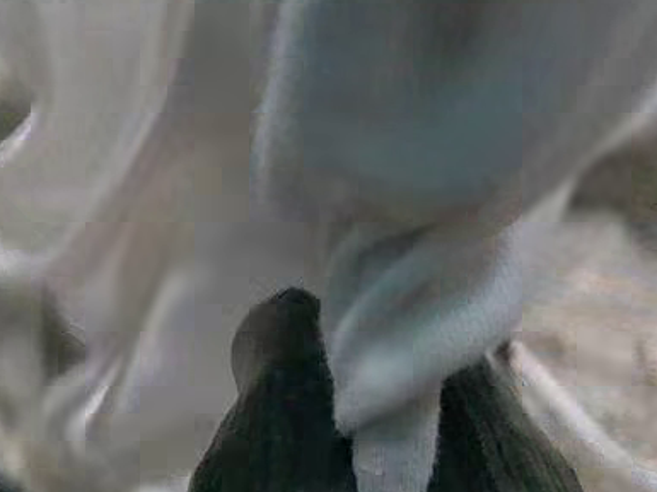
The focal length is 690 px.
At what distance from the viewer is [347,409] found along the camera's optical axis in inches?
2.42

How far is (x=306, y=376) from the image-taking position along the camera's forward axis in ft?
0.21

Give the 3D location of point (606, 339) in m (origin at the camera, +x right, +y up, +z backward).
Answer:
(0.402, -0.136, -1.011)

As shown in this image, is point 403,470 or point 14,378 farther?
point 14,378

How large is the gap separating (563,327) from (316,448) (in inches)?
39.42

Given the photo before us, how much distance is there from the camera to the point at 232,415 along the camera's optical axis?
2.59 inches

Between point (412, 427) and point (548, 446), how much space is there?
1.4 centimetres

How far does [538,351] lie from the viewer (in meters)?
0.97

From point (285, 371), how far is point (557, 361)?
0.98 metres

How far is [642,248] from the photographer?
3.566ft

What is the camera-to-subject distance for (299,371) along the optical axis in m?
0.07

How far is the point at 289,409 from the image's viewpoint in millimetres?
62

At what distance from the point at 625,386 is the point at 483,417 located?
103.1 cm

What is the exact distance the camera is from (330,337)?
2.63 inches

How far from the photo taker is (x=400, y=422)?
6.1 cm

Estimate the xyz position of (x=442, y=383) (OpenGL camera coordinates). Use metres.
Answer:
(0.011, -0.013, -0.066)

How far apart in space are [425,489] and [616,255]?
109.6 centimetres

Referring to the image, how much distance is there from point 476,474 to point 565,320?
100.3 cm

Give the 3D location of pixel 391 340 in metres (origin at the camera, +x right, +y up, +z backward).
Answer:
(0.006, -0.008, -0.061)
